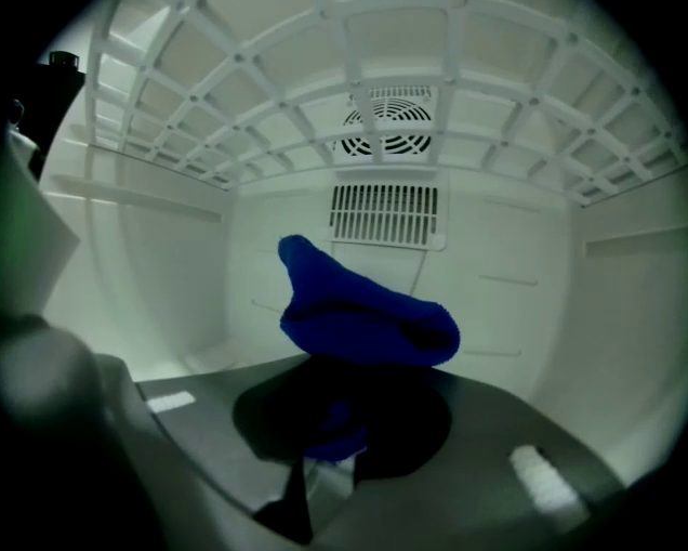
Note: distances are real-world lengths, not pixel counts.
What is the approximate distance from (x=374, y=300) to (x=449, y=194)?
0.107m

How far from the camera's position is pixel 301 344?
0.084 m

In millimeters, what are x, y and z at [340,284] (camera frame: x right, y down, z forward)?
(-2, 4, 80)

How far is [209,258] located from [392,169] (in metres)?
0.210

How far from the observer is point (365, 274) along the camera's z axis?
0.433ft

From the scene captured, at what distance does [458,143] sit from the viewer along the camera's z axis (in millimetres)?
93

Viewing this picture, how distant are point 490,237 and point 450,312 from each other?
6.6 cm

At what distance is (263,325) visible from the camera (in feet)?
0.547

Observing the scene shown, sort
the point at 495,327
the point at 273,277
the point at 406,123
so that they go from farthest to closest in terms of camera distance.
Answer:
the point at 273,277
the point at 495,327
the point at 406,123

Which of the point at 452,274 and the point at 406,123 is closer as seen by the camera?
the point at 406,123

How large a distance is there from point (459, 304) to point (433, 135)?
11.4cm

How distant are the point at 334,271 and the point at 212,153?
0.199 meters

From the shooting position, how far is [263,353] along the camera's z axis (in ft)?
0.553

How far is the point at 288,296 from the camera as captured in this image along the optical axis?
0.155 metres

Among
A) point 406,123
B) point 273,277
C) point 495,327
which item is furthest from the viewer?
point 273,277

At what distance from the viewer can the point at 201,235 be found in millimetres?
144

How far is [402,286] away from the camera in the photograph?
12.3 cm

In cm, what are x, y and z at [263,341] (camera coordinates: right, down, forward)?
(-9.1, 7.5, 16.8)

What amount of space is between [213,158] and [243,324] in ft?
0.642

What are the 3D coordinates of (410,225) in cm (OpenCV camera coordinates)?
(5.2, -3.9, 11.9)

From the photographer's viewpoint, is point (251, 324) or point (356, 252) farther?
point (251, 324)

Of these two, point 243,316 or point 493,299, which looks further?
point 243,316

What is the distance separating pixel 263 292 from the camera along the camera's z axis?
0.542ft
